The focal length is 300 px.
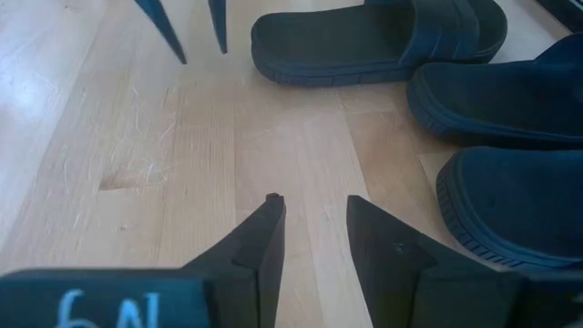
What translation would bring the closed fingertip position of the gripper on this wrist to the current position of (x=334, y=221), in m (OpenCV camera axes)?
(0.019, 0.022, 0.096)

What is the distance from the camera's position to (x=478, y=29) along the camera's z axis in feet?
0.87

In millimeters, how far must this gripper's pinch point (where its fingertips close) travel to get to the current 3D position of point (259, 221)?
35

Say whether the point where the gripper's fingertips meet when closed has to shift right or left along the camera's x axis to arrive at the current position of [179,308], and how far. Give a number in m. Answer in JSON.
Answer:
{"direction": "left", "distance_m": 0.024}

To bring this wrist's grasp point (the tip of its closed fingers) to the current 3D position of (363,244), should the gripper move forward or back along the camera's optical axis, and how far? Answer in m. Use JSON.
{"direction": "back", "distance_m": 0.022}

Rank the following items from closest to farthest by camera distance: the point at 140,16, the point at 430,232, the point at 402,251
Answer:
the point at 402,251 → the point at 430,232 → the point at 140,16

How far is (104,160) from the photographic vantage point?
22.3 centimetres

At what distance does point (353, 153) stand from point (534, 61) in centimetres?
18.2

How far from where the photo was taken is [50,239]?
18.9 cm

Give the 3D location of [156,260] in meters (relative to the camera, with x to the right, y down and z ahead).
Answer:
(-0.085, 0.061, 0.185)

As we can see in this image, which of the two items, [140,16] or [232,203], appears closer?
[232,203]

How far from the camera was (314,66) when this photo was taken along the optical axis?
0.25 metres

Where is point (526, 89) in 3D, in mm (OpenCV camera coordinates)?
(190, -60, 237)

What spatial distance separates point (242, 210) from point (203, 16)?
24.8 cm

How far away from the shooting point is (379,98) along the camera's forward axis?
0.28 m

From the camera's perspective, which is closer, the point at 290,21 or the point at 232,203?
the point at 232,203

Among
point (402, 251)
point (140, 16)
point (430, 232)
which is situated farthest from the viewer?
point (140, 16)

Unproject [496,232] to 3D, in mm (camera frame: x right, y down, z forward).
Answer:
(116, 39, 166)

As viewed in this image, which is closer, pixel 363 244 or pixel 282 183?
pixel 363 244

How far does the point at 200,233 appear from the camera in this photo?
0.20 m

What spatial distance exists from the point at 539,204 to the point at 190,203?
224mm

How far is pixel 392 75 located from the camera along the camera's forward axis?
269mm

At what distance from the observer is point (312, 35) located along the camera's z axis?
272 mm

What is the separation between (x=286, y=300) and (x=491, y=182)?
0.480ft

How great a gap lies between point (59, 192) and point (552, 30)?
0.52m

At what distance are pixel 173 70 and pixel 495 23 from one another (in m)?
0.32

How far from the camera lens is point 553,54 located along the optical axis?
0.25 meters
